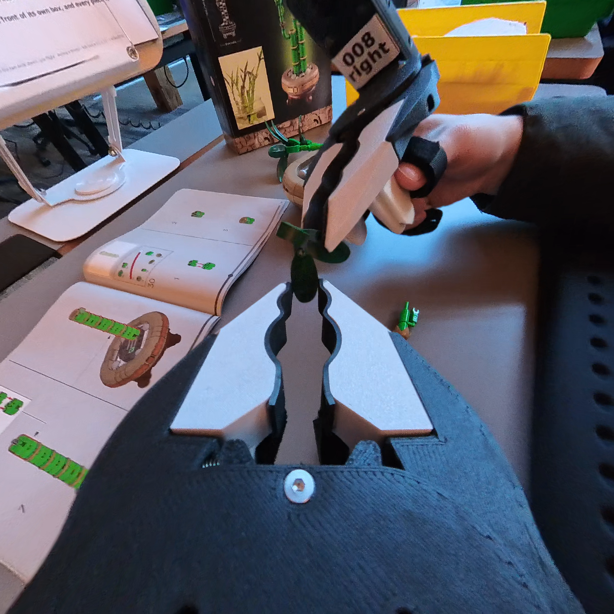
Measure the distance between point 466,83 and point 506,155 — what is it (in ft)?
0.92

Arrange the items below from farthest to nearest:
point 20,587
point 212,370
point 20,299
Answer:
point 20,299
point 20,587
point 212,370

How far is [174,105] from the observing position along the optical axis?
8.472 feet

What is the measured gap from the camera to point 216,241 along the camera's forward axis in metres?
0.31

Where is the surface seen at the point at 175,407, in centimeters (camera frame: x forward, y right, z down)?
(6.9, -3.6, 2.7)

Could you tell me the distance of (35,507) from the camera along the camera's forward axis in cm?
17.1

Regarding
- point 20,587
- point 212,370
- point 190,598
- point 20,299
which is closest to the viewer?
point 190,598

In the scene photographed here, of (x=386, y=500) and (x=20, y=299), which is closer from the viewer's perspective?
(x=386, y=500)

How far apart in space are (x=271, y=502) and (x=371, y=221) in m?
0.31

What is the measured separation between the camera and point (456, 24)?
47.2cm

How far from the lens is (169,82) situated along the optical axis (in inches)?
96.81

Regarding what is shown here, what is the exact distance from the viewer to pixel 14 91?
243mm

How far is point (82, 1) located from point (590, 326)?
0.58 meters

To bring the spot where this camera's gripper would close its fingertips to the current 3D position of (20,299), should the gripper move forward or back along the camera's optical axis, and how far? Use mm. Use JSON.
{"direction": "forward", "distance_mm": 131}

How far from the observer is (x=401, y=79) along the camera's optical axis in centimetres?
16.1

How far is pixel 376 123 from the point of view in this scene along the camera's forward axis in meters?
0.16

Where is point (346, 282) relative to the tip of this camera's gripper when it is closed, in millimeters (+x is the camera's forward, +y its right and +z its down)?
(107, 41, -10)

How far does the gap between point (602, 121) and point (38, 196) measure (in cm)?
63.4

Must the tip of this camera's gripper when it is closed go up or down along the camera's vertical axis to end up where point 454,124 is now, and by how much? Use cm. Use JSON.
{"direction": "up", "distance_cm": 12.4}

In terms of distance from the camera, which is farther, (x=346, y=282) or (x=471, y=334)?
(x=346, y=282)

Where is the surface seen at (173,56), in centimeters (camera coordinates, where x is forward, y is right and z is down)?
(150.7, -77.9, -146.4)

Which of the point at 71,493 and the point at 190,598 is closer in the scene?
the point at 190,598

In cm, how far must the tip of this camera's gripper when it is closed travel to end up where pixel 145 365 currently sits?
16.8

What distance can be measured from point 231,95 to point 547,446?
20.38 inches

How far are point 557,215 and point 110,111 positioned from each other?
564 millimetres

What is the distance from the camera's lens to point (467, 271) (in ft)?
0.83

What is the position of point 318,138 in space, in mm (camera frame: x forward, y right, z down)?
(446, 20, -292)
